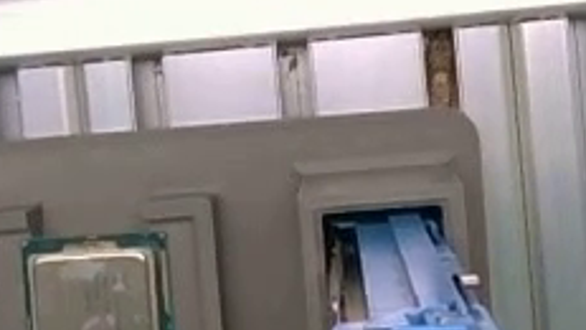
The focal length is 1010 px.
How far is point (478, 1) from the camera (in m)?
0.275
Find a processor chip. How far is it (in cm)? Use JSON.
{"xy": [100, 310], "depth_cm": 25.5}
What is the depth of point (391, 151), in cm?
26.6
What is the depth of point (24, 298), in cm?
25.8
